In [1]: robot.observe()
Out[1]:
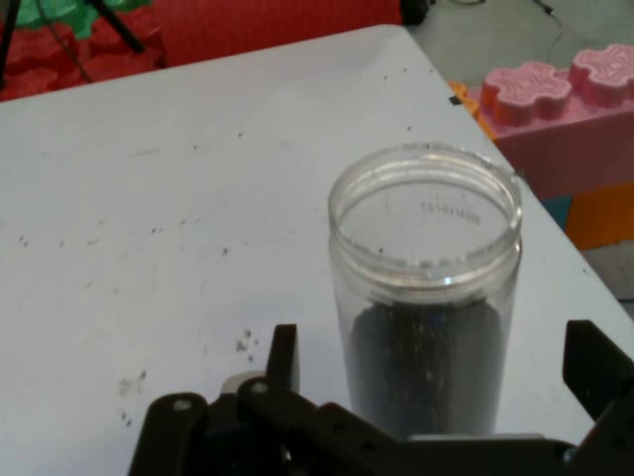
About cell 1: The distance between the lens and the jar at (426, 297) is 18 centimetres.
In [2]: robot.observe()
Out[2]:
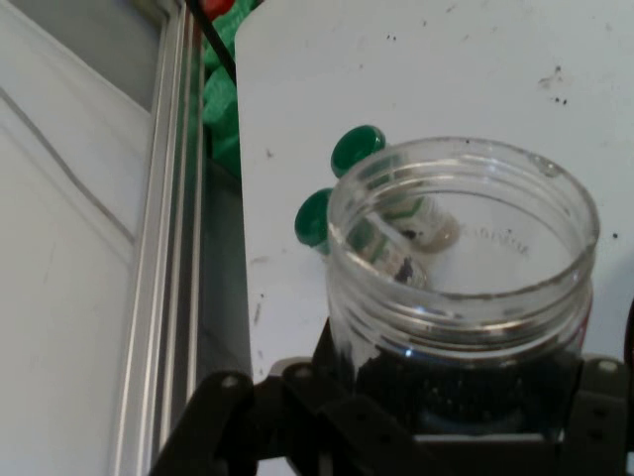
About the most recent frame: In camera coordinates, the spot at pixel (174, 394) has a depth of 57 centimetres.
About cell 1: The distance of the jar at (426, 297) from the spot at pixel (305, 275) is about 25 centimetres.
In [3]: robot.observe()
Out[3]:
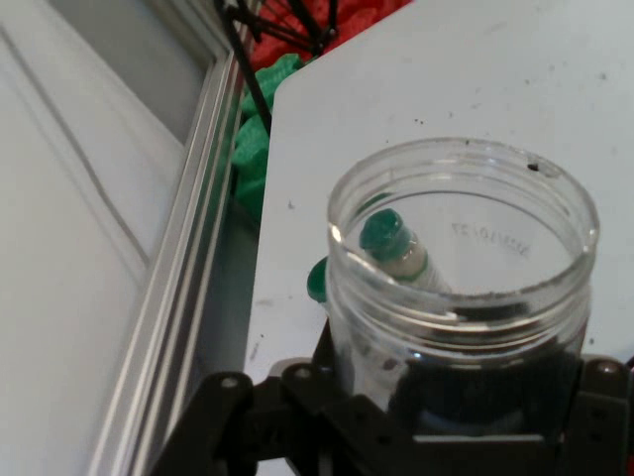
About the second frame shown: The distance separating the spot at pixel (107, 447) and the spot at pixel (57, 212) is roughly 27 centimetres.
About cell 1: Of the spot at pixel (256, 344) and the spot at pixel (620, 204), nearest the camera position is the spot at pixel (256, 344).
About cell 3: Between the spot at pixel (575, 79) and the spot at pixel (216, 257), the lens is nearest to the spot at pixel (575, 79).
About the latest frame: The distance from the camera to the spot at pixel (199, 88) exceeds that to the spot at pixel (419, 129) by 50 centimetres.
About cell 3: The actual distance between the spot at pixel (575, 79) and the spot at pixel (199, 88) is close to 75 centimetres.
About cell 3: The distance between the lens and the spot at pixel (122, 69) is 93 centimetres.
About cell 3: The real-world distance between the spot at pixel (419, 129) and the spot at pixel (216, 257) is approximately 34 centimetres.
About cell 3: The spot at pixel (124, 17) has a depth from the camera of 100 centimetres.
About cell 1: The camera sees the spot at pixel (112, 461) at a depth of 34 centimetres.
